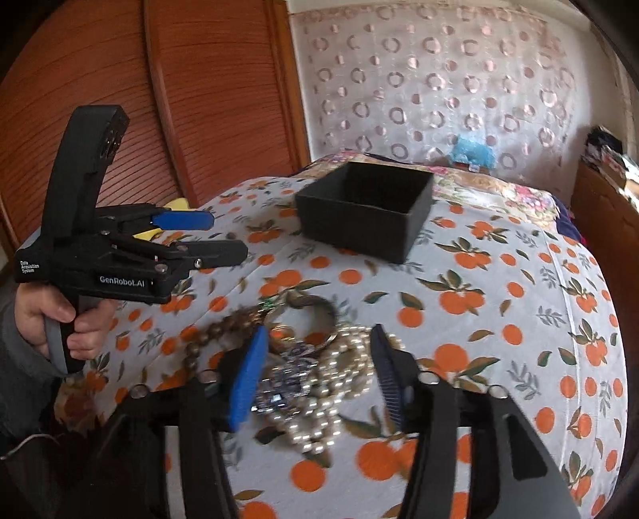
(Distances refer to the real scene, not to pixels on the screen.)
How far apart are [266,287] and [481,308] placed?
0.200 meters

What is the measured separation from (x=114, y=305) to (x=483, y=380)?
0.408 metres

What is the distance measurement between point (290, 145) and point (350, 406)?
4.614 ft

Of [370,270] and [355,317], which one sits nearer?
[355,317]

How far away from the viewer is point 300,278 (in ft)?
0.785

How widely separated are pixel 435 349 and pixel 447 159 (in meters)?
2.035

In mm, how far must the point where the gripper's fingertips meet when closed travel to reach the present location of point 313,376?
38

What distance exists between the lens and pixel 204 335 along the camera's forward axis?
0.192 metres

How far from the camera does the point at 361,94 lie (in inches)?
65.72

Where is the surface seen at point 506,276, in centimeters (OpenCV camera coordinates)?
(19.1, 0.7, 19.7)

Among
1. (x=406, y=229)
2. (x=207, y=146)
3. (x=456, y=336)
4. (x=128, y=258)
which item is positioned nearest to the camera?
(x=128, y=258)

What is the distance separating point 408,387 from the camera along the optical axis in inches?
2.79

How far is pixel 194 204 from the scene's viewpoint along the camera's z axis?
87.8 cm

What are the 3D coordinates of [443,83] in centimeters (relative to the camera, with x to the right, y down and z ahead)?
(94.2, -140.8, 127.5)

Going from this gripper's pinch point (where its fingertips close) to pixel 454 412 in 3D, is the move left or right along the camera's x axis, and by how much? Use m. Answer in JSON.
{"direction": "right", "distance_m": 0.039}

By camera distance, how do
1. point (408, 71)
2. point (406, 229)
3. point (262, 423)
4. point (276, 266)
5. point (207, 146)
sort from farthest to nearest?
point (408, 71), point (207, 146), point (276, 266), point (406, 229), point (262, 423)

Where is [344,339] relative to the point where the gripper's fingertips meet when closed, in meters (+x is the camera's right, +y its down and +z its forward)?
(0.016, 0.009, 0.026)

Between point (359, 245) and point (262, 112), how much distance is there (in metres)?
1.136

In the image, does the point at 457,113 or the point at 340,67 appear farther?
the point at 340,67

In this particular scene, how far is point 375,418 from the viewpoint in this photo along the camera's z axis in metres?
0.130

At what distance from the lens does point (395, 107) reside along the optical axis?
1608mm

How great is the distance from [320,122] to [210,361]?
235.5 centimetres

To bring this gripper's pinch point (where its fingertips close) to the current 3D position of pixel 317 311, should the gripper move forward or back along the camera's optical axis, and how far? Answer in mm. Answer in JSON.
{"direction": "forward", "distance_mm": 76}

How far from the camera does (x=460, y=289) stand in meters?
0.198

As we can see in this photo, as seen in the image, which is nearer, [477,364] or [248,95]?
[477,364]

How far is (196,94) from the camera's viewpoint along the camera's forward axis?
70.0cm

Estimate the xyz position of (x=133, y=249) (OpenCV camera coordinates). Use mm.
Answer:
(-106, -11, 111)
